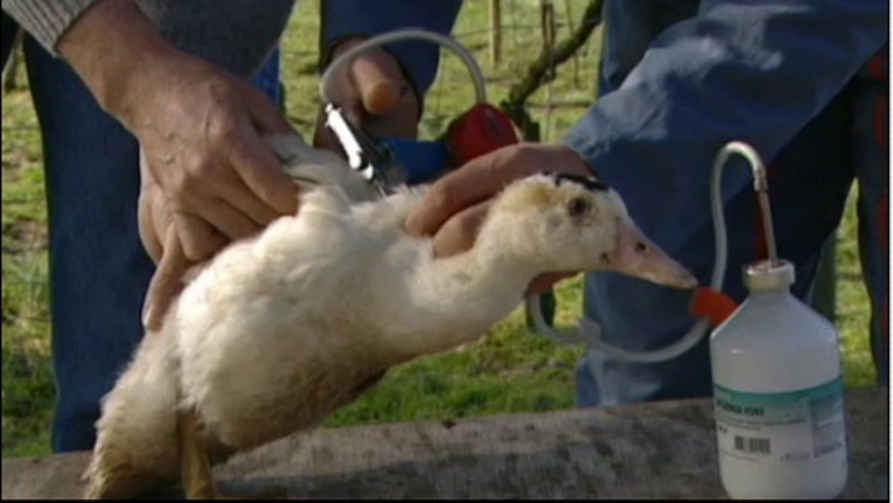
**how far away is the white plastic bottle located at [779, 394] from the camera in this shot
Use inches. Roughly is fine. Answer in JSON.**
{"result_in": 67}

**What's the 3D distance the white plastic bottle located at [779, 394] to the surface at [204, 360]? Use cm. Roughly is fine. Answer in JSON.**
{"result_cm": 40}

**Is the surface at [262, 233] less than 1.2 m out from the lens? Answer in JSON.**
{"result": false}

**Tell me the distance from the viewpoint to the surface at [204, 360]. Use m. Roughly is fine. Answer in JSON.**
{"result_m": 1.73}

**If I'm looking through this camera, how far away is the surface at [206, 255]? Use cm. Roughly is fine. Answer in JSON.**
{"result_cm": 178}

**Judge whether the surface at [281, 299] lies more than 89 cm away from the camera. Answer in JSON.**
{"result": true}

